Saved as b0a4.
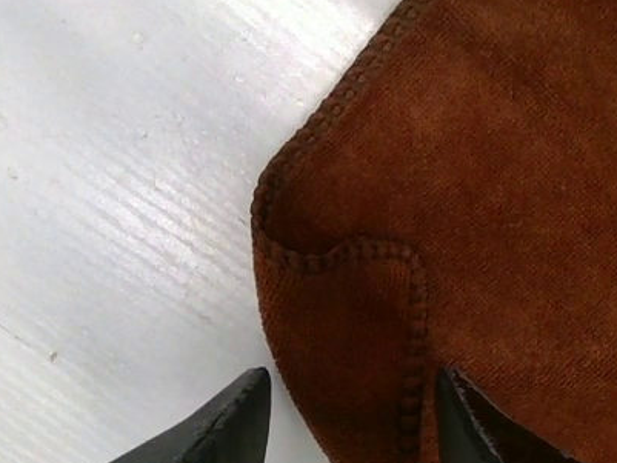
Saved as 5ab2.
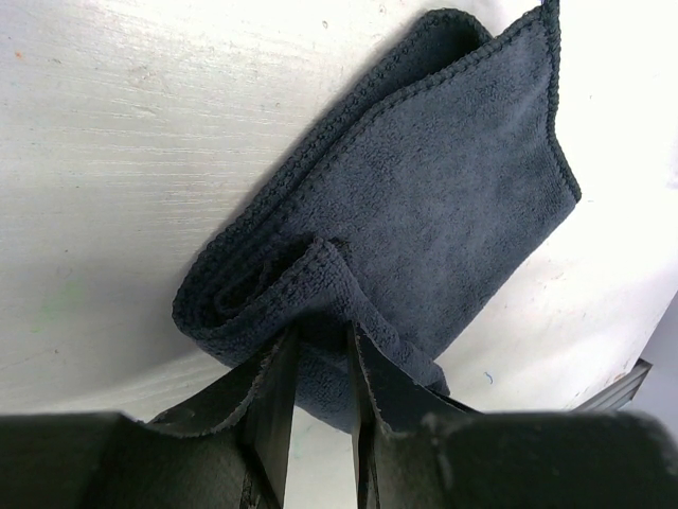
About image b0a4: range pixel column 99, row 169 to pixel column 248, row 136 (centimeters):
3.8
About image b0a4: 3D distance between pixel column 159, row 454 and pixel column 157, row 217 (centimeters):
7.6
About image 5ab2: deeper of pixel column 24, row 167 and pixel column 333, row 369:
pixel column 333, row 369
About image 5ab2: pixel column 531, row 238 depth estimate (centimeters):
22.2
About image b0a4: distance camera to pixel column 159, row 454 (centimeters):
9.5
